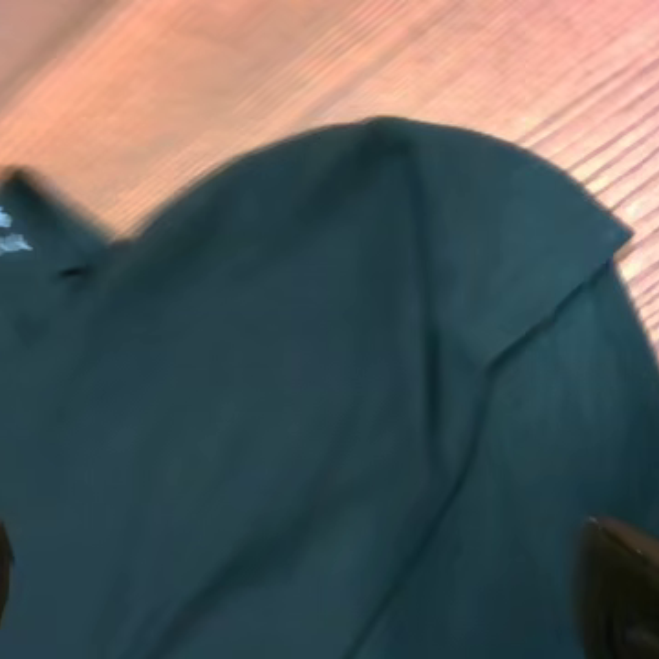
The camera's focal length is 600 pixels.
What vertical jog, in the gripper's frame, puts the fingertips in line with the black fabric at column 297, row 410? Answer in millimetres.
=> Move the gripper 98 mm down.
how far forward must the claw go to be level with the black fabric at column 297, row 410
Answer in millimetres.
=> 193 mm along the approach axis.
